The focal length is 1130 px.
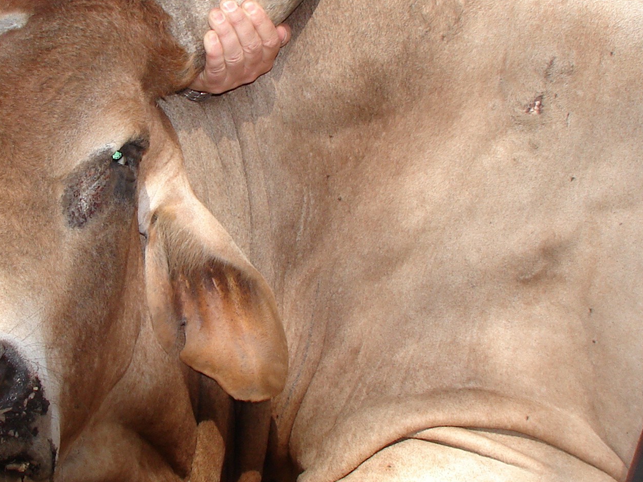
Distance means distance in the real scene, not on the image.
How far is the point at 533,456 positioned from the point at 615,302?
50cm

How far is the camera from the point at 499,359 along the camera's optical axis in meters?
3.35

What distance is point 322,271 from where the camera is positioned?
12.2ft

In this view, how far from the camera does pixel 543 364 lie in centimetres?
334

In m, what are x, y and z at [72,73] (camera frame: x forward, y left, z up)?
(2.93, 0.66, 0.45)

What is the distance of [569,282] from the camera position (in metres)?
3.38

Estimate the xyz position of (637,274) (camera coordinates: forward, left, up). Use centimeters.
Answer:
(333, -89, -9)

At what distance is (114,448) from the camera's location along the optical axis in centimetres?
344

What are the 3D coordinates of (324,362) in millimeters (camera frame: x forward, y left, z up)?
(3661, -7, -388)

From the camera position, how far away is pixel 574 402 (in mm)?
3334

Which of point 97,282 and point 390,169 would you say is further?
point 390,169

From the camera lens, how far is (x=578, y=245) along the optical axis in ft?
11.1

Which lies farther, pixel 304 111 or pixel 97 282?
pixel 304 111

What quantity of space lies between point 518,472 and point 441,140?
3.36 ft

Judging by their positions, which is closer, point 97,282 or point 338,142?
point 97,282

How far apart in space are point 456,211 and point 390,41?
60 centimetres

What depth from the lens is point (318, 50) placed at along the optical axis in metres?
3.69

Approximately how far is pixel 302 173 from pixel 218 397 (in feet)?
2.56

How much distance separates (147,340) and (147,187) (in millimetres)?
459

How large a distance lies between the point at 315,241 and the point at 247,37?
74cm

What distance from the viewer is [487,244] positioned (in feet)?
11.3
